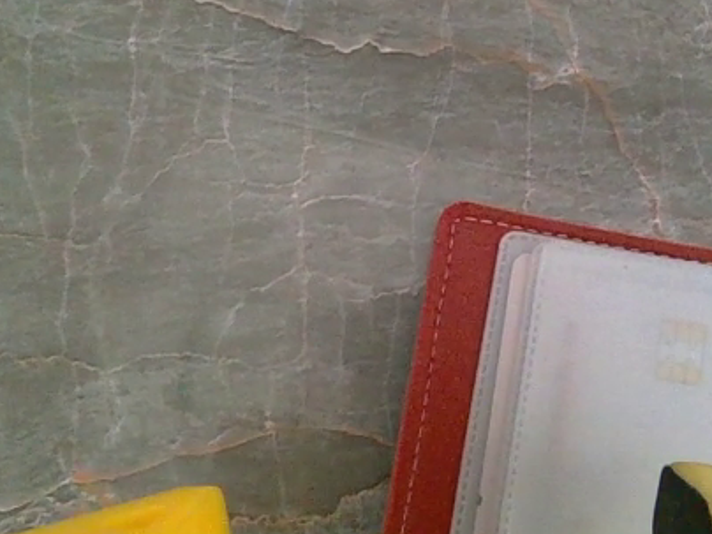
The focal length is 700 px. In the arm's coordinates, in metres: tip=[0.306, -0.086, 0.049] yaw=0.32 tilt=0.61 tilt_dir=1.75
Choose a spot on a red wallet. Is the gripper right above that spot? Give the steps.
Red wallet: pixel (425, 418)
Where the gripper would land: (426, 461)
Error right in the image: about 0.000 m
Error up in the image: about 0.009 m
Image right, in the arm's axes = (cos(yaw), sin(yaw)) = (cos(0.32), sin(0.32)) = (0.949, 0.315)
Image up, in the arm's axes = (-sin(yaw), cos(yaw)) = (-0.315, 0.949)
Move = error right * image right + error up * image up = 0.000 * (0.949, 0.315) + 0.009 * (-0.315, 0.949) = (-0.003, 0.009) m
New position = tip + move = (0.306, -0.086) + (-0.003, 0.009) = (0.303, -0.077) m
Length of the move = sqrt((-0.003)^2 + 0.009^2) = 0.009 m
Lined up (within 0.02 m)? 0.009 < 0.02, so yes
